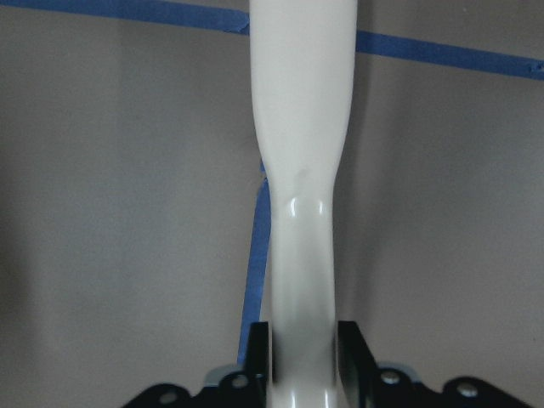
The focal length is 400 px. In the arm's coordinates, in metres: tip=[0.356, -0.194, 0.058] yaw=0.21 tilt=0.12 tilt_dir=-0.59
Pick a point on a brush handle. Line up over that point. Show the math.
Brush handle: at (303, 38)
Spot straight below the gripper: (302, 346)
Offset right in the image ≈ 0.003 m
Offset up in the image ≈ 0.120 m
Image right, in the arm's axes = (cos(yaw), sin(yaw)) = (cos(0.21), sin(0.21)) = (0.978, 0.208)
Image up, in the arm's axes = (-sin(yaw), cos(yaw)) = (-0.208, 0.978)
Move = offset right · image right + offset up · image up = 0.003 · (0.978, 0.208) + 0.120 · (-0.208, 0.978) = (-0.022, 0.118) m
New position = tip + move = (0.356, -0.194) + (-0.022, 0.118) = (0.334, -0.076) m
Distance to move = √((-0.022)² + 0.118²) = 0.120 m
Lined up to begin with (within 0.02 m)? 0.120 ≥ 0.02, so no
